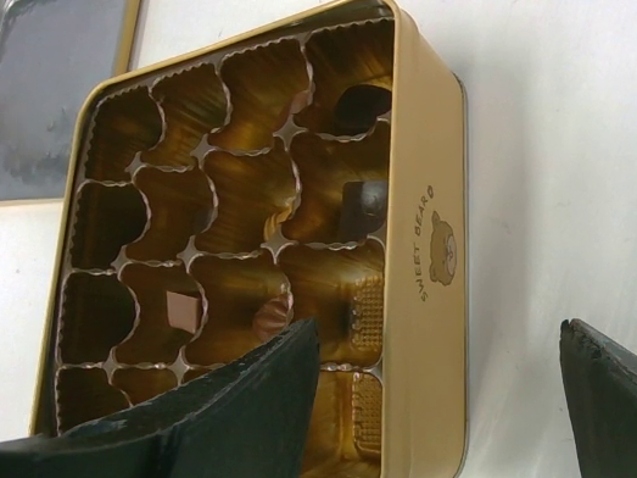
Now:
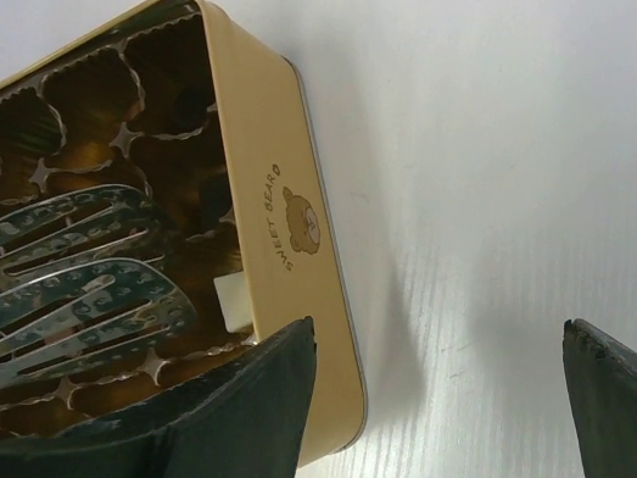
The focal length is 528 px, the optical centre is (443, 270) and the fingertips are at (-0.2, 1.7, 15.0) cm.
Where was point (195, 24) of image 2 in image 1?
[381, 29]
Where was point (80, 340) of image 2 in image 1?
[203, 317]
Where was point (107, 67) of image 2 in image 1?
[285, 57]
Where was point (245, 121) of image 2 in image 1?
[414, 138]
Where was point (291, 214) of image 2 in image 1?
[435, 240]
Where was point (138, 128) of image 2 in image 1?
[303, 123]
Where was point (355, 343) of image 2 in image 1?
[468, 382]
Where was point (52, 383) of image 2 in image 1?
[171, 353]
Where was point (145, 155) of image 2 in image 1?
[301, 149]
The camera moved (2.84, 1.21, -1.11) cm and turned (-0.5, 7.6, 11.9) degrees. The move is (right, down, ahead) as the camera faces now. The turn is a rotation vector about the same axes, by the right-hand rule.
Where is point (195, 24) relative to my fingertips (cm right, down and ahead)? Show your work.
In image 1: (381, 29)
Lens distortion: small
Without the rotation = (381, 29) rotated by (0.5, -7.6, -11.9) degrees = (257, 42)
Disparity in x = 257 - 195 = 62 px
Pixels from centre = 257 - 443 = -186 px
Depth = (focal length * move right - pixels from centre * move ahead) / disparity = (528 * 2.84 - (-186) * (-1.11)) / 62 = (1499.52 - 206.46) / 62 = 1293.06 / 62 = 20.9 cm
Right of the camera ≈ -9.9 cm
Down from the camera ≈ -9.8 cm
From the fingertips = (right, down, depth) - fingertips = (-9.9, -9.8, 20.9) - (-0.2, 1.7, 15.0) = (-9.7, -11.5, 5.9) cm
Between the fingers? no
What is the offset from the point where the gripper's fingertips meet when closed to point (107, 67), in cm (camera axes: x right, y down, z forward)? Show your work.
In image 1: (285, 57)
Lens distortion: small
Without the rotation = (285, 57) rotated by (0.5, -7.6, -11.9) degrees = (160, 86)
Disparity in x = 160 - 107 = 53 px
Pixels from centre = 160 - 443 = -283 px
Depth = (focal length * move right - pixels from centre * move ahead) / disparity = (528 * 2.84 - (-283) * (-1.11)) / 53 = (1499.52 - 314.13) / 53 = 1185.39 / 53 = 22.4 cm
Right of the camera ≈ -14.4 cm
Down from the camera ≈ -8.7 cm
From the fingertips = (right, down, depth) - fingertips = (-14.4, -8.7, 22.4) - (-0.2, 1.7, 15.0) = (-14.2, -10.4, 7.4) cm
Between the fingers? no
